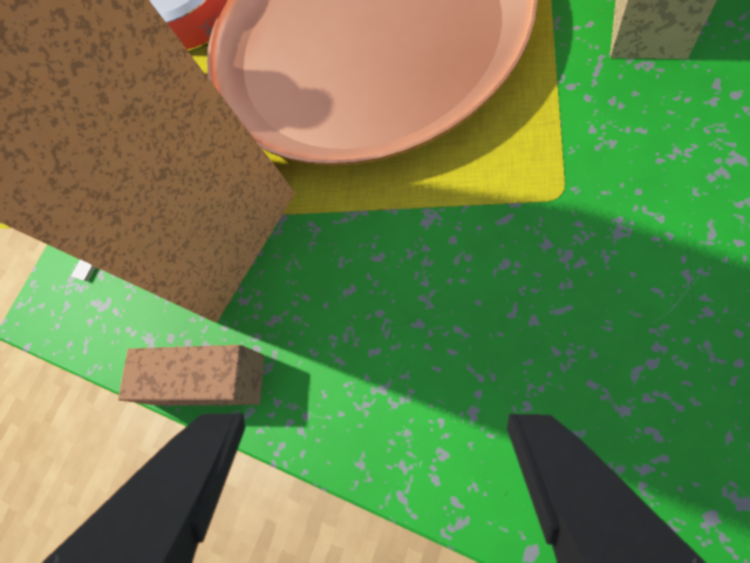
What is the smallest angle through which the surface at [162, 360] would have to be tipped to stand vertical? 90°
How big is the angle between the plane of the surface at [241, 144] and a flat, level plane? 90°
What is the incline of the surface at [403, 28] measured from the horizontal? 0°
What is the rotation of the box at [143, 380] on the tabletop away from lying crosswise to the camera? 1°
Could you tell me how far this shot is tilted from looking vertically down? 23°
